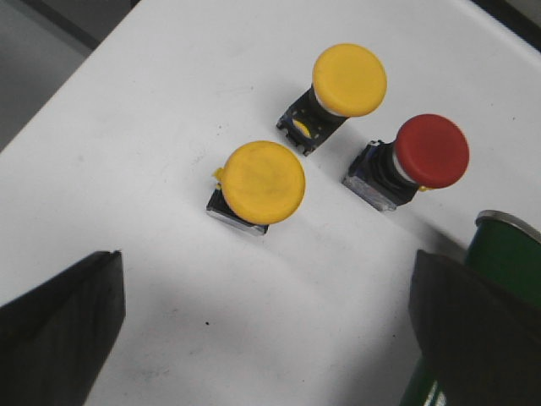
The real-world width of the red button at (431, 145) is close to 37 mm.
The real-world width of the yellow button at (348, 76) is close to 37 mm.
